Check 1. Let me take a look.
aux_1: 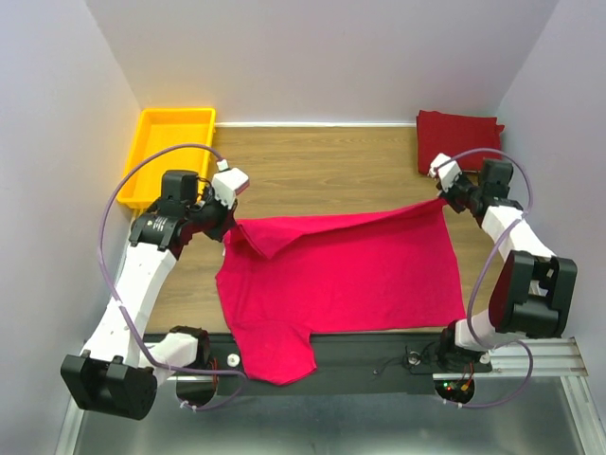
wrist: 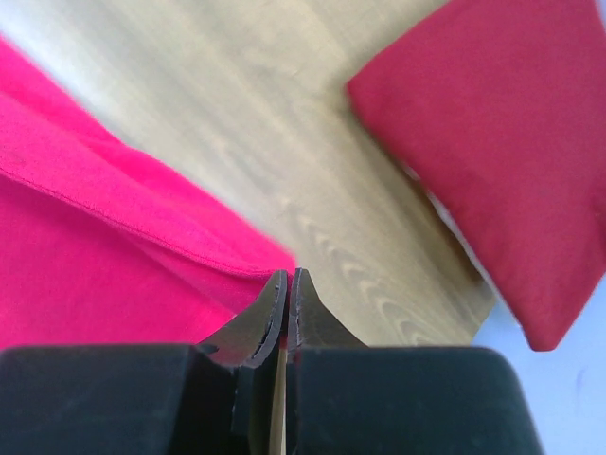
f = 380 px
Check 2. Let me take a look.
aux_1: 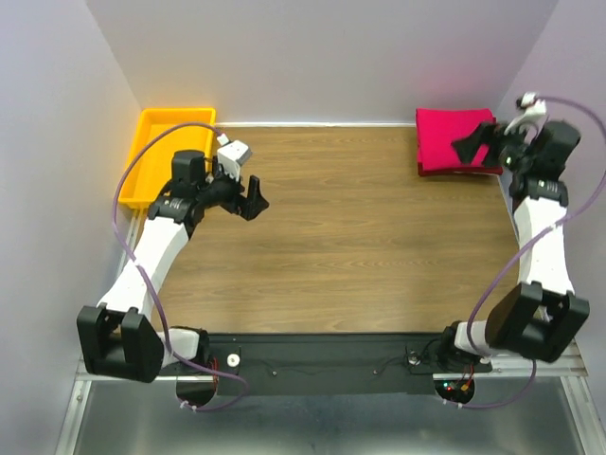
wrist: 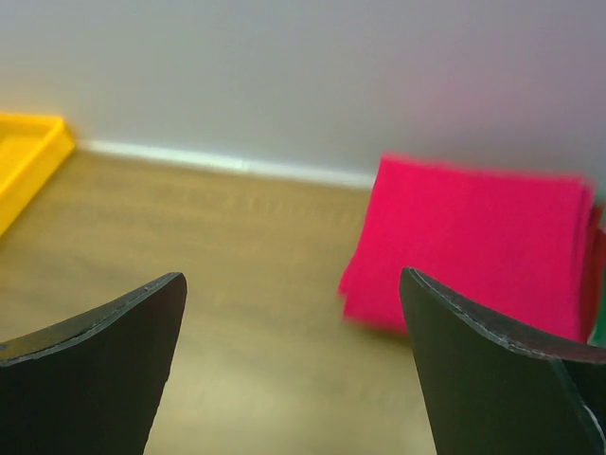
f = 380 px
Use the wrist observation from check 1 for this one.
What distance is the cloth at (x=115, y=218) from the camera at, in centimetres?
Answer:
18cm
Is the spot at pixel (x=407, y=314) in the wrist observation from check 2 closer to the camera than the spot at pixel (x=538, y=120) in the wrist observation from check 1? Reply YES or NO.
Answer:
YES
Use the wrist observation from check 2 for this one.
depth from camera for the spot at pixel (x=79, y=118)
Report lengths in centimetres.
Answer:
70cm
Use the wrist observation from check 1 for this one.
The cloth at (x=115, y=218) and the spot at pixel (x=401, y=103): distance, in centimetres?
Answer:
19cm
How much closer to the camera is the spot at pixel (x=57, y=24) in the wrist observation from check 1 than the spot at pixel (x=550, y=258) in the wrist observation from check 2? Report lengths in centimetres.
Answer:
19cm
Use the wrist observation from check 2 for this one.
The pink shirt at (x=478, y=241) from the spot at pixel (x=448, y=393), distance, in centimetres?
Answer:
37cm
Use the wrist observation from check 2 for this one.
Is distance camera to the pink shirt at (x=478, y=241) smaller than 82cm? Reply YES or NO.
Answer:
YES
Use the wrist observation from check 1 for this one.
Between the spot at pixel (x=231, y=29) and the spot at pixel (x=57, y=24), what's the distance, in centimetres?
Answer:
10cm
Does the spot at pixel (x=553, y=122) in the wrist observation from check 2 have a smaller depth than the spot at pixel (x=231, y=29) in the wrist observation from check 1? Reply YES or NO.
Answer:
NO
